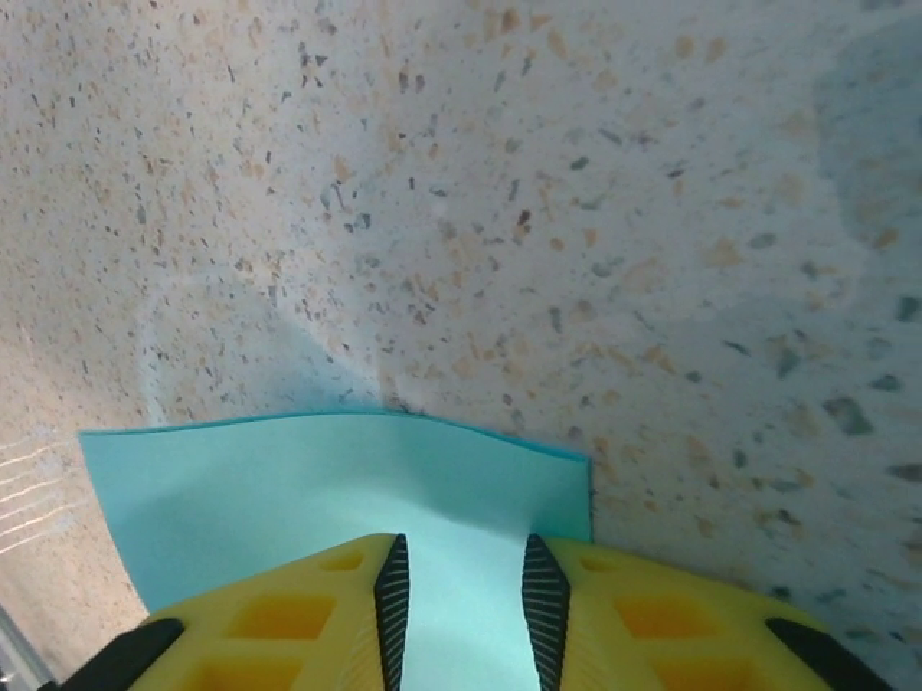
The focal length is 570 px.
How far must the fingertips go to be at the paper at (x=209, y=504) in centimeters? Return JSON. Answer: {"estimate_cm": 10.0}
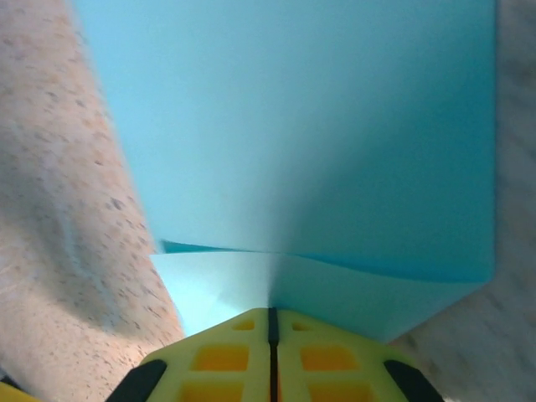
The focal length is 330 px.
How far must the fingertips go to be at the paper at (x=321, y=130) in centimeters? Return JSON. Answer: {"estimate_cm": 5.7}
